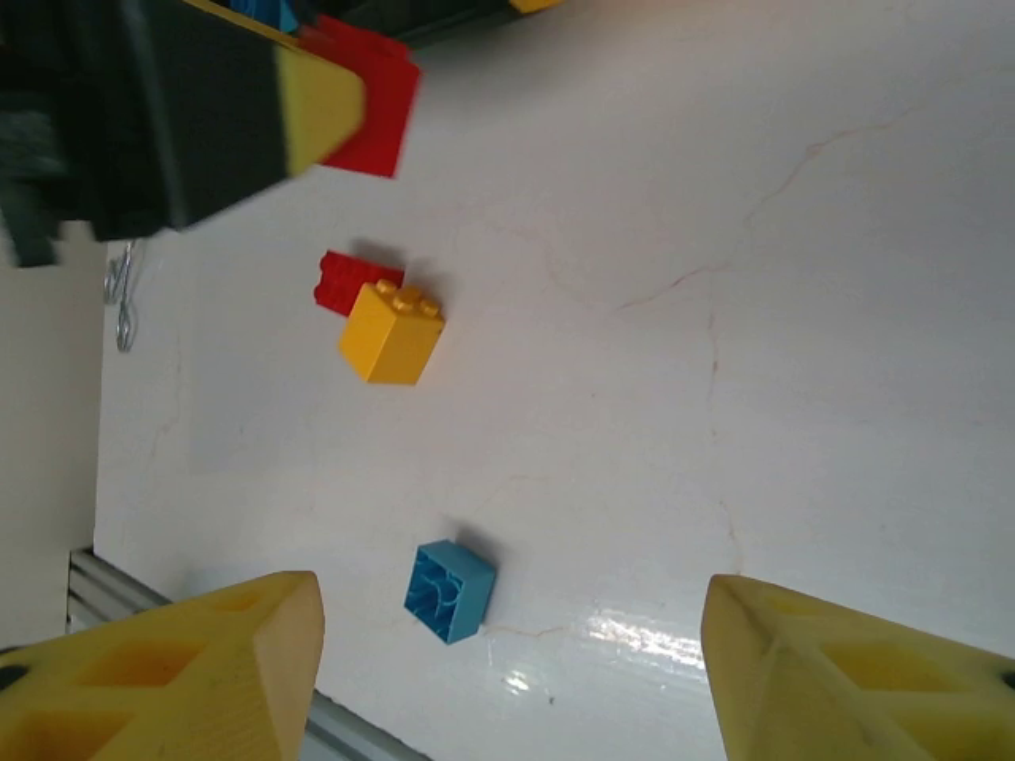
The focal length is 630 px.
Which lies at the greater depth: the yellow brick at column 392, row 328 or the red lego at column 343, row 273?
red lego

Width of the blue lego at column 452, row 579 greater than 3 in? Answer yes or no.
no

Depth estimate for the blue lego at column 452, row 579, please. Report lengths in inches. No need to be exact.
11

